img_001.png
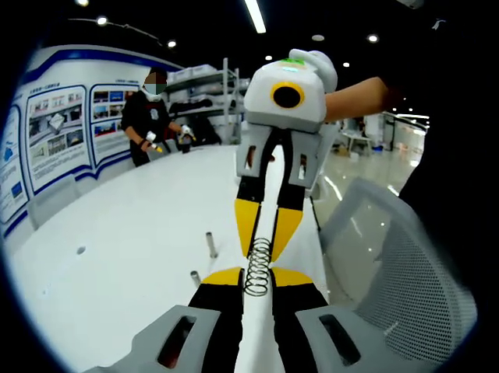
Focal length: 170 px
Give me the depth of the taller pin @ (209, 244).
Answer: roughly 0.28m
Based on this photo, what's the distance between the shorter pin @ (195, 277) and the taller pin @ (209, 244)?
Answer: roughly 0.09m
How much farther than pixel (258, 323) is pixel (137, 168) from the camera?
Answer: roughly 0.85m
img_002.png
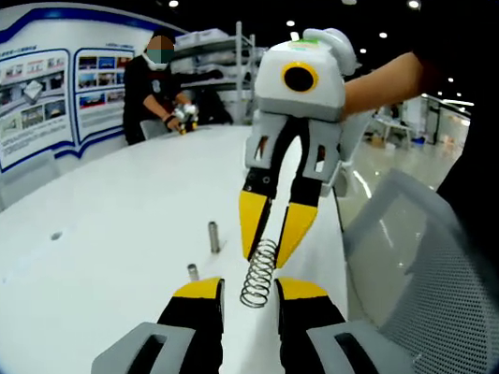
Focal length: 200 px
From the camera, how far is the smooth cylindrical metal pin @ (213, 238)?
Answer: roughly 0.30m
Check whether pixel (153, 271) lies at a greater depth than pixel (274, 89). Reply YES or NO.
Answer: YES
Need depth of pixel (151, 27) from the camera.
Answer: roughly 1.97m
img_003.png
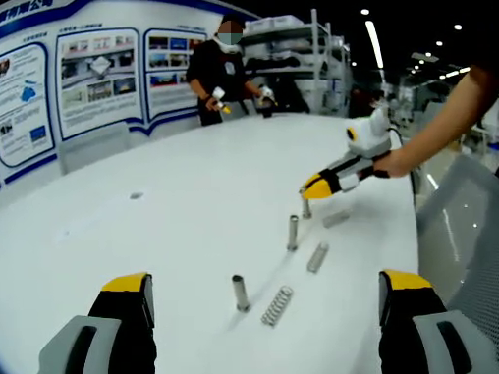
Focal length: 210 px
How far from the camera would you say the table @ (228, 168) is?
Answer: roughly 0.61m
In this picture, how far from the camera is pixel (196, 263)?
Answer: roughly 0.28m
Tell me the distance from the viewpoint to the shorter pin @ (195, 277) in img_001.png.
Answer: roughly 0.19m
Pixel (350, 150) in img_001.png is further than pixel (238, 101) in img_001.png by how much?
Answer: roughly 1.83m
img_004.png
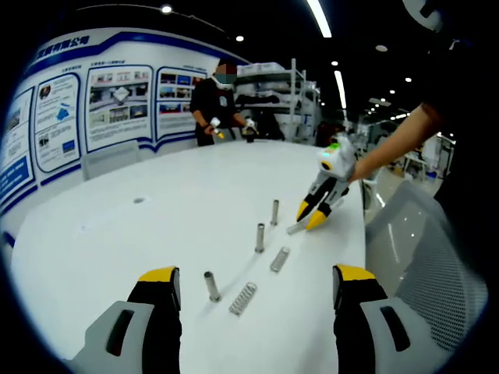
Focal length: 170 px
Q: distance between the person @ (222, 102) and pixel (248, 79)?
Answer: roughly 1.57m
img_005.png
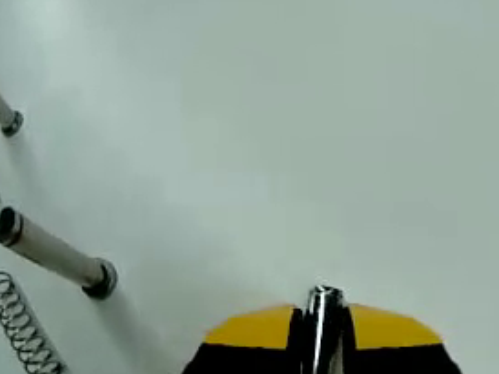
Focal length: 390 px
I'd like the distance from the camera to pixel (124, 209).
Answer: roughly 0.16m
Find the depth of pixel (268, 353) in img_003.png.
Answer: roughly 0.16m
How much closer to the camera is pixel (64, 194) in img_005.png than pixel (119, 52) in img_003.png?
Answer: 1.32m
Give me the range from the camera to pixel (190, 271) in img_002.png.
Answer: roughly 0.21m
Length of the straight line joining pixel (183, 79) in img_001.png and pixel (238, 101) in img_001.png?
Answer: roughly 1.07m
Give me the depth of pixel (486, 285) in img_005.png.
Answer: roughly 0.12m
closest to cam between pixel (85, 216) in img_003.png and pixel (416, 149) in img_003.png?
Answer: pixel (416, 149) in img_003.png
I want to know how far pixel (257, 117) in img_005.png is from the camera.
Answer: roughly 0.17m
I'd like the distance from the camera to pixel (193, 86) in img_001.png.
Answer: roughly 2.35m
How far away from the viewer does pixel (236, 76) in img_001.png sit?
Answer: roughly 2.18m
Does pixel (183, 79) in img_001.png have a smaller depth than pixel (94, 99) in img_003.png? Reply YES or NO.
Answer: NO
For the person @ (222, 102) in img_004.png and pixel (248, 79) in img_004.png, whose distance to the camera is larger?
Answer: pixel (248, 79) in img_004.png
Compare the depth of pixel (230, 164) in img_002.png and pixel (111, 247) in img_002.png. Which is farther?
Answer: pixel (230, 164) in img_002.png
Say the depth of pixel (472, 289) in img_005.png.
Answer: roughly 0.12m
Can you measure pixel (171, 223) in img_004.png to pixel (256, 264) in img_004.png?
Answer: roughly 0.22m
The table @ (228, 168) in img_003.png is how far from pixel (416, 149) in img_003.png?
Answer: roughly 0.49m
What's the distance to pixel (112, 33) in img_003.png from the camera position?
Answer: roughly 1.32m
